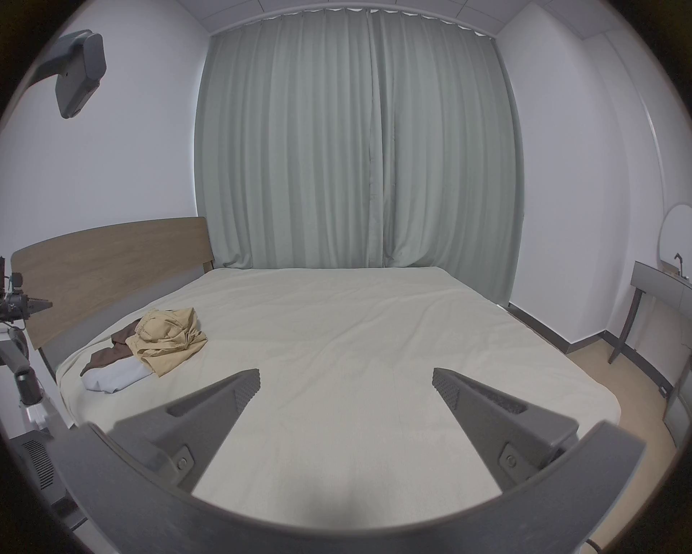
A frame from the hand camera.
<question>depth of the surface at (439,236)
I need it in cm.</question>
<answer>134.6 cm</answer>
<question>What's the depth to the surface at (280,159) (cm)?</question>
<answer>123.0 cm</answer>
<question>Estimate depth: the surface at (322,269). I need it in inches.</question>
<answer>55.6 in</answer>
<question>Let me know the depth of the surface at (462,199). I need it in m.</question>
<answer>1.231 m</answer>
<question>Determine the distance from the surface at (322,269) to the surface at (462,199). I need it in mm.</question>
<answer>1212 mm</answer>
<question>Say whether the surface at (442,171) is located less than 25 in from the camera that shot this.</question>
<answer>no</answer>
